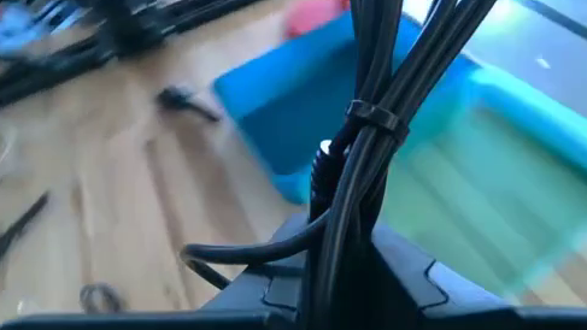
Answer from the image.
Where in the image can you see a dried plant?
dried plant not visible
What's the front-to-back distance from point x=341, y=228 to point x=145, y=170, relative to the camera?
about 42.5 cm
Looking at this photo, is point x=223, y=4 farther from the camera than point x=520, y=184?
yes
